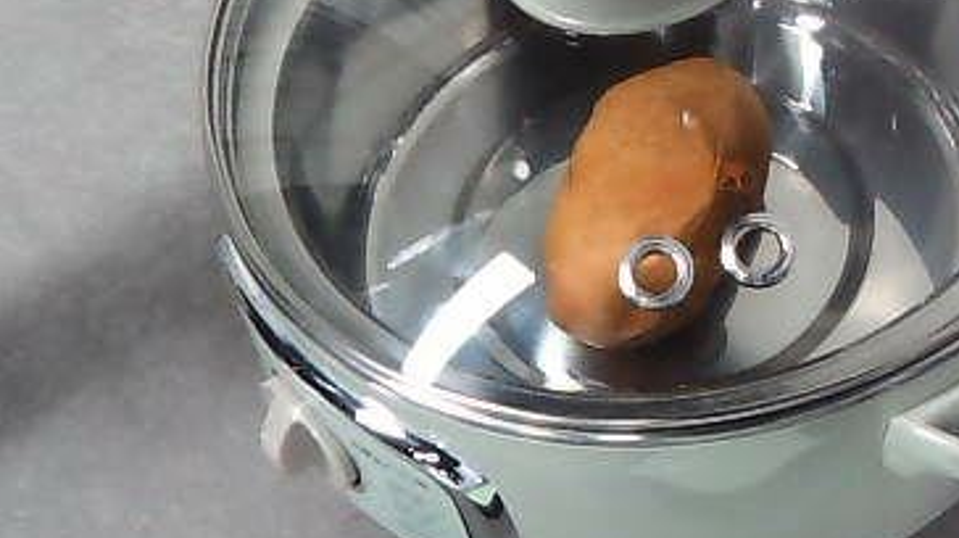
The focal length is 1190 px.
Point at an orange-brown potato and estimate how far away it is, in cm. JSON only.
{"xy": [673, 149], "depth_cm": 33.1}
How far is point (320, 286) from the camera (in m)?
0.310
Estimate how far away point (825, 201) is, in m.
0.389
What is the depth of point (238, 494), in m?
0.434
